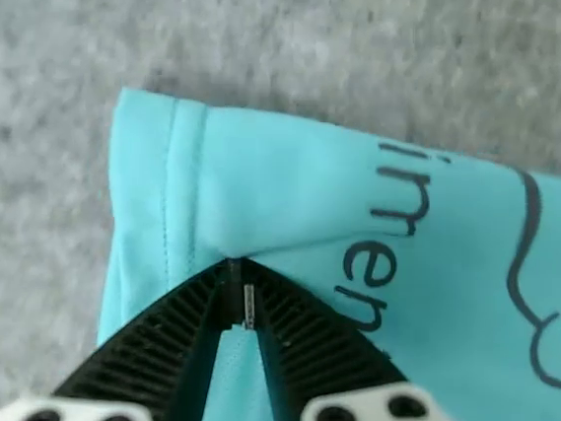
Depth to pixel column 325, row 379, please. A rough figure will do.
Estimated at 9 cm.

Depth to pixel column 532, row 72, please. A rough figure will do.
Estimated at 11 cm.

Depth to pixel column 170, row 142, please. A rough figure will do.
Estimated at 10 cm.

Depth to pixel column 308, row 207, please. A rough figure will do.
Estimated at 11 cm.

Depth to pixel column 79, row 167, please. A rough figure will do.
Estimated at 11 cm.

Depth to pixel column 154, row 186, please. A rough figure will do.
Estimated at 10 cm.

